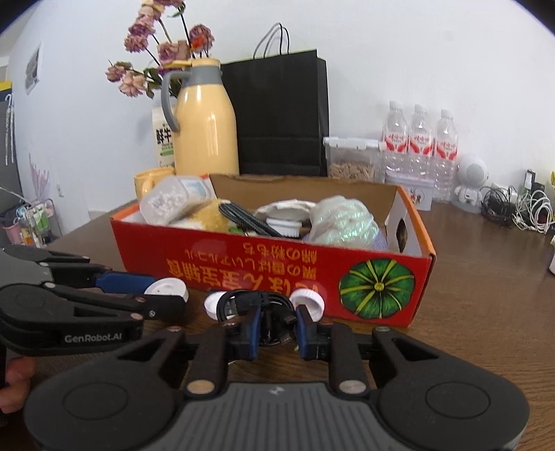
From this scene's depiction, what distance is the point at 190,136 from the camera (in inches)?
17.52

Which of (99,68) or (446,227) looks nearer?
(446,227)

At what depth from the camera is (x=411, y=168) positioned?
1.674 ft

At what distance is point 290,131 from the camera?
20.44 inches

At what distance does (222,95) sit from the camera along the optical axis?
0.447 meters

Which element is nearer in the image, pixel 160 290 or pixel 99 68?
pixel 160 290

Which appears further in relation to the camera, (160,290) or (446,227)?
(446,227)

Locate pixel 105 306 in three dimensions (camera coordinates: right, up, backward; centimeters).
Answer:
(-9.3, -3.1, -11.5)

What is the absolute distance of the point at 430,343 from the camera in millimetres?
177

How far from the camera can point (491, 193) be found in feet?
1.482

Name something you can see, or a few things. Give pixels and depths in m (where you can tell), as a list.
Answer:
- box [242, 263]: 0.214 m
- black paper bag [277, 115]: 0.514 m
- coiled black cable [256, 300]
- disc [166, 288]: 0.198 m

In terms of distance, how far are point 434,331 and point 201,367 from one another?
20.5cm

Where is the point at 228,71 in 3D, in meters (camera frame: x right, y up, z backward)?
(-0.120, 0.432, -0.509)

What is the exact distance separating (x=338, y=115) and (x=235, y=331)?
2.019ft

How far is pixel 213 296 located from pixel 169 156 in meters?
0.503

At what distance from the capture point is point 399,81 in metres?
0.470

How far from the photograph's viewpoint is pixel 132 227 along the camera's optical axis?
0.240 meters

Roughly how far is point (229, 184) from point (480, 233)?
473 mm
